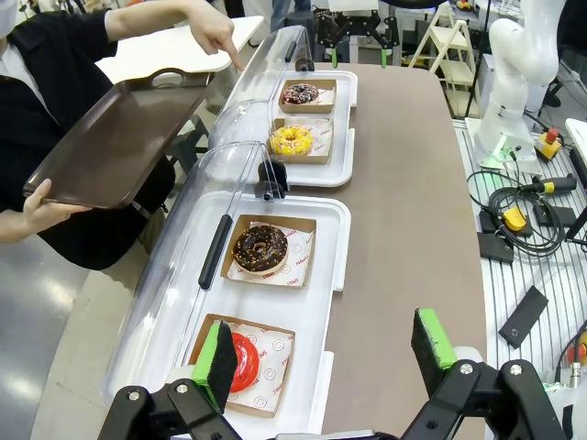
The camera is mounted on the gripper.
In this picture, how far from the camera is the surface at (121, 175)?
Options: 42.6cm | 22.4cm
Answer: 42.6cm
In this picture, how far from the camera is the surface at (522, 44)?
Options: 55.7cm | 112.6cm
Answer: 55.7cm
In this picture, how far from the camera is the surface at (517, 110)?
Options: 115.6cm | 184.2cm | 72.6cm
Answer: 72.6cm
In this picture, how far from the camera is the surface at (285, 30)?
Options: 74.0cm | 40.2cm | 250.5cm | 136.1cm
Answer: 74.0cm
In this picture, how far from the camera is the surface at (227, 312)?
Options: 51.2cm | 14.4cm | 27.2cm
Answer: 51.2cm
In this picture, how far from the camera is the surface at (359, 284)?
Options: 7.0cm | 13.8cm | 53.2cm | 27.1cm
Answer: 53.2cm
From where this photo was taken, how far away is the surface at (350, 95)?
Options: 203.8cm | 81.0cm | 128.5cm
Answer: 81.0cm
